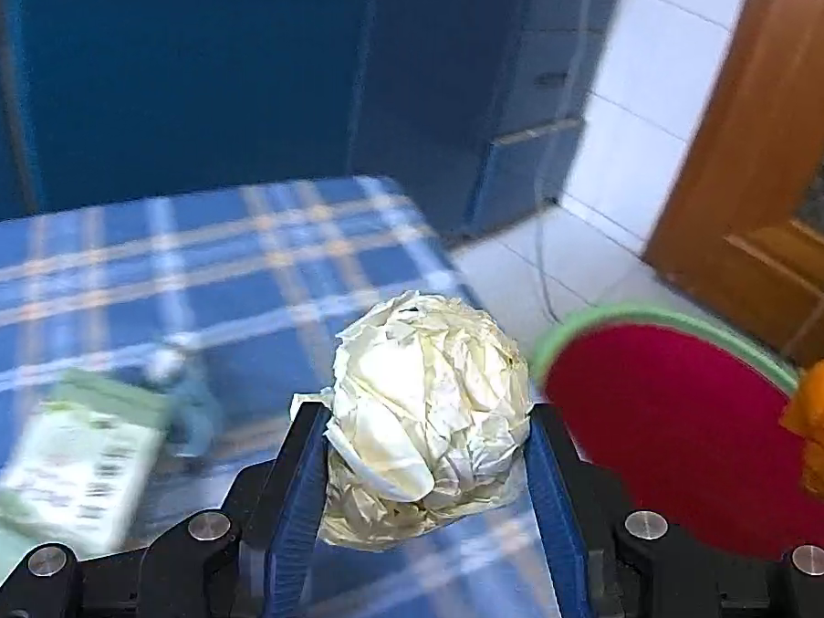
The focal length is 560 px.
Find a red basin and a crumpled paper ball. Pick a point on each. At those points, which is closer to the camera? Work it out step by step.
Red basin: at (684, 443), depth ≈ 43.0 cm
Crumpled paper ball: at (429, 420), depth ≈ 10.7 cm
Comparison: 10.7 < 43.0
Answer: crumpled paper ball
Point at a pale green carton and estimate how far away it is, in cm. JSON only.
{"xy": [78, 466], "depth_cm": 17.5}
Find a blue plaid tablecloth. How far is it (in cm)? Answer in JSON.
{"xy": [100, 278], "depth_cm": 28.5}
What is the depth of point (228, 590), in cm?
6.7
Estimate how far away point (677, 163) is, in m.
1.266
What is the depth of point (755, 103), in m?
1.008
